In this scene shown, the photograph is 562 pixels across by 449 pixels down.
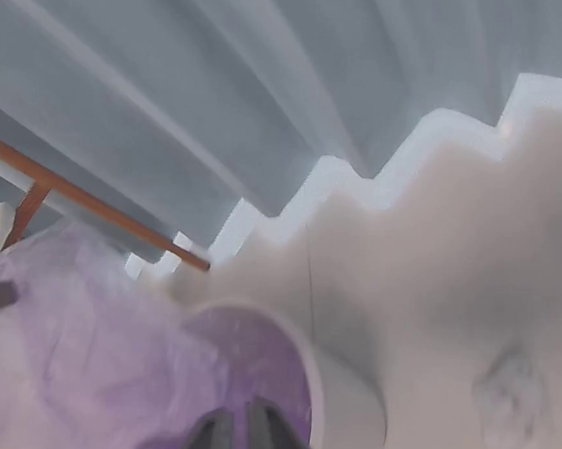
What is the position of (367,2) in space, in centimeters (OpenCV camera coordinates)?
(12.1, -29.7, 40.1)

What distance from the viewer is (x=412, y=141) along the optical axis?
0.595m

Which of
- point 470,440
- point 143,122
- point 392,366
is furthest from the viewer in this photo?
point 143,122

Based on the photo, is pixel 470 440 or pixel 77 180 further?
pixel 77 180

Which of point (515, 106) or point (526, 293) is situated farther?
point (515, 106)

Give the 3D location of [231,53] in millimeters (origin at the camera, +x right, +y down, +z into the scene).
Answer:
(-70, -256, 465)

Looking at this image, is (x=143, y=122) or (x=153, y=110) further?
(x=143, y=122)

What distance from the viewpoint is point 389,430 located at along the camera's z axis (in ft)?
1.249

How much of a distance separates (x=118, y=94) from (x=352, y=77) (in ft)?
1.226

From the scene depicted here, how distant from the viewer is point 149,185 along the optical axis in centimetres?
59.6

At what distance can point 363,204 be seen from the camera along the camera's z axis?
0.602m

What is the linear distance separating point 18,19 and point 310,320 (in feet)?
2.156

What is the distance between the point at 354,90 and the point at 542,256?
0.339 metres

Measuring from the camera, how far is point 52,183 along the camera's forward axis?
48.1 centimetres

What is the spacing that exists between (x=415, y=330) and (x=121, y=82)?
1.708ft

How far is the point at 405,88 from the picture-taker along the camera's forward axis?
0.511 metres

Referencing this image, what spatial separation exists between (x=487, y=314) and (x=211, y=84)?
19.44 inches

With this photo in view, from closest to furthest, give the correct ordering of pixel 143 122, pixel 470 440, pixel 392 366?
pixel 470 440 → pixel 392 366 → pixel 143 122

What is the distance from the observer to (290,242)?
655 mm

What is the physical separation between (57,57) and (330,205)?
0.541 metres

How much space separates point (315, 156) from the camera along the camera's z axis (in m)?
0.646

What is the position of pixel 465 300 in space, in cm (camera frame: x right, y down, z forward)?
(25.0, 9.9, 41.6)

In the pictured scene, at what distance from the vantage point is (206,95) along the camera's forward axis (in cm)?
46.8
